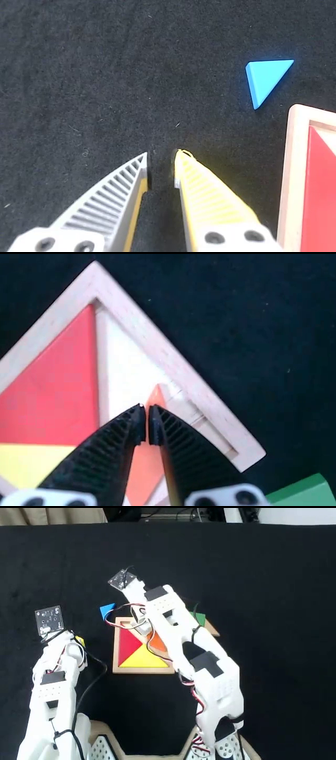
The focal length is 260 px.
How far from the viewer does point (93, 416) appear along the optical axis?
128 mm

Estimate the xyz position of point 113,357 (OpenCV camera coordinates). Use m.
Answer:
(-0.026, -0.011, 0.122)

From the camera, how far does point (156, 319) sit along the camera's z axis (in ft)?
0.388

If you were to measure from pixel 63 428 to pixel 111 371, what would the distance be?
38mm

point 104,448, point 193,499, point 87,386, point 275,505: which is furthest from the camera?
point 275,505

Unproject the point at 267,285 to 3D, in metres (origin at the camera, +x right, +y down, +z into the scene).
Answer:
(0.044, -0.042, 0.116)

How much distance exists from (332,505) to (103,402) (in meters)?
0.138

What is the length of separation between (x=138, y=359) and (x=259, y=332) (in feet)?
0.191

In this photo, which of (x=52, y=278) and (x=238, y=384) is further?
(x=238, y=384)

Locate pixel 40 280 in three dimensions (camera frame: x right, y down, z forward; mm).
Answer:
(-55, -42, 110)

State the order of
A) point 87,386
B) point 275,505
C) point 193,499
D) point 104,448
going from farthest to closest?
point 275,505 → point 87,386 → point 104,448 → point 193,499

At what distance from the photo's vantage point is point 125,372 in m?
0.126

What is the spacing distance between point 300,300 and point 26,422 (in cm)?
14.0

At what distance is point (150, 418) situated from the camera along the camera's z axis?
0.122 metres

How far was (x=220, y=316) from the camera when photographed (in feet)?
0.392

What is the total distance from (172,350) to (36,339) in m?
0.060

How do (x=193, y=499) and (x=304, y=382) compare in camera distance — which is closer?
(x=193, y=499)

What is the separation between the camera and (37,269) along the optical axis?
0.109 m

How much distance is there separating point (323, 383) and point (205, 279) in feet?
0.261

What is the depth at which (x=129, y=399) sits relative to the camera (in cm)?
13.1

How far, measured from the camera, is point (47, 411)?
0.124 metres

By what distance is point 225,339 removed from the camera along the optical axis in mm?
123

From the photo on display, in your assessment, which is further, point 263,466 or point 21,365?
point 263,466
